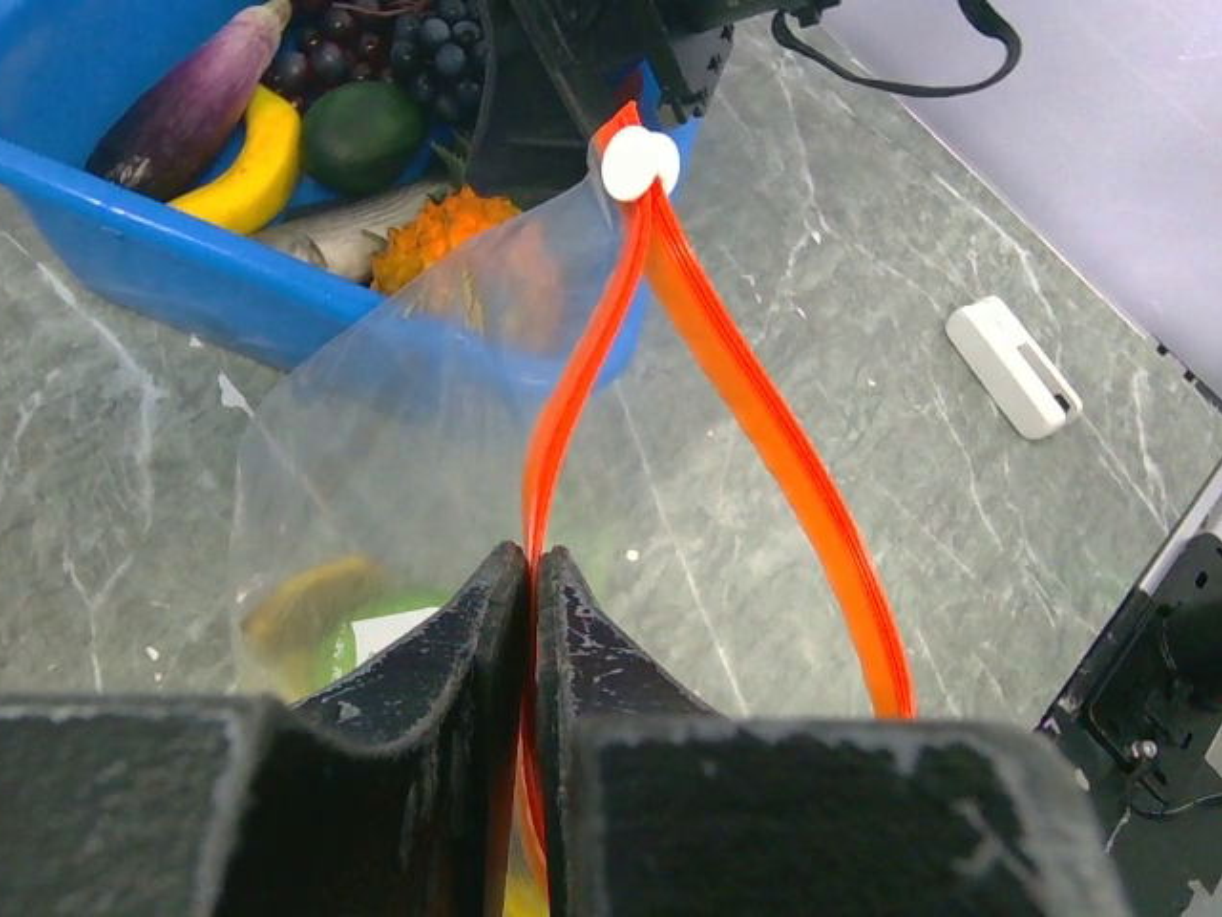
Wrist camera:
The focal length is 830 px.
To pick up the white slider at 1035,400, how wide is it across? Answer in centimetres. Probably around 4.5 centimeters.
which is deeper the purple eggplant or the white slider at 1035,400 The more distant is the white slider.
Compute the real length of the white slider at 1035,400. Answer in centimetres. around 10.3 centimeters
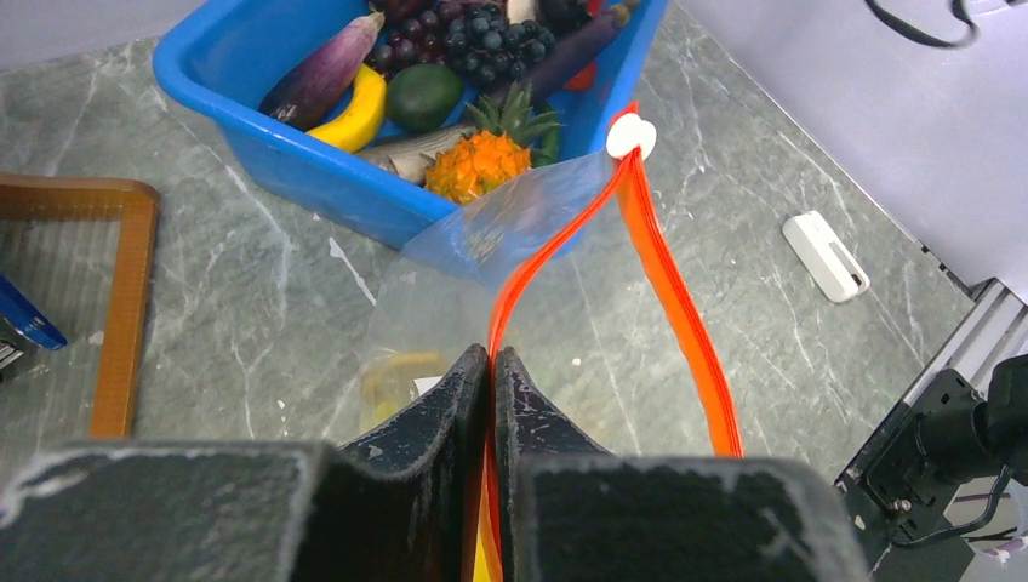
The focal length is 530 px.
which is deeper the white slider at 840,278 or the banana The more distant is the white slider.
